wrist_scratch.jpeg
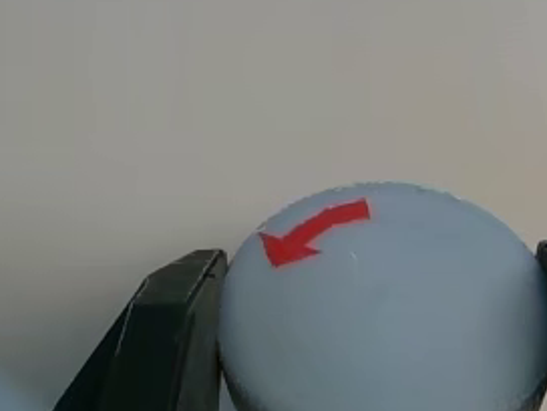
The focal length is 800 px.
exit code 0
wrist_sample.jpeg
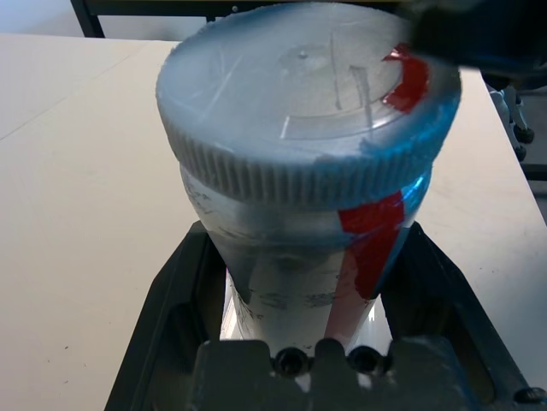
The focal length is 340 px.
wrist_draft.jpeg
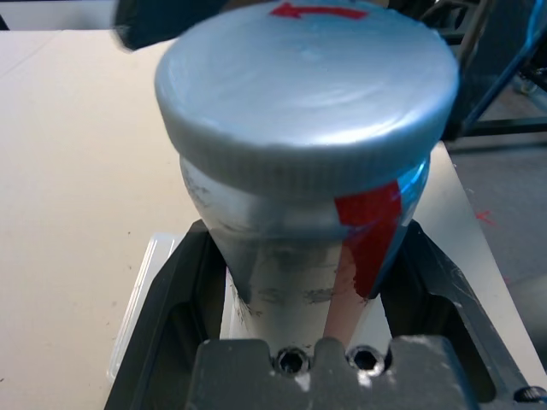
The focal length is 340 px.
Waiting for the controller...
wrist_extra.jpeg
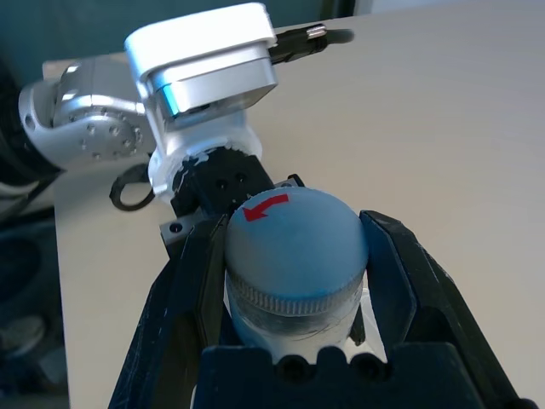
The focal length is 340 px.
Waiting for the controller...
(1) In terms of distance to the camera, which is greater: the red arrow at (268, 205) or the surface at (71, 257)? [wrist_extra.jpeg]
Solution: the surface at (71, 257)
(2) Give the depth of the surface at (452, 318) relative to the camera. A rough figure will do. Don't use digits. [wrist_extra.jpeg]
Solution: seven centimetres
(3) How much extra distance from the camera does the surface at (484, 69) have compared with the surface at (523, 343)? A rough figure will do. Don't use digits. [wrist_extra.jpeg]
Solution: thirty-one centimetres
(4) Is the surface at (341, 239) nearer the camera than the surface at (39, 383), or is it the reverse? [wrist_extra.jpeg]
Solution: the surface at (341, 239)
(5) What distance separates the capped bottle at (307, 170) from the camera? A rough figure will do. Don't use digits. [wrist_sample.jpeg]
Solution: five centimetres
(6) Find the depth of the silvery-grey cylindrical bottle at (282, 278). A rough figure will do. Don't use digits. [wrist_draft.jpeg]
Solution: eight centimetres
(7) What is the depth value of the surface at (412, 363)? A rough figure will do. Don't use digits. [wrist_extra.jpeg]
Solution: six centimetres
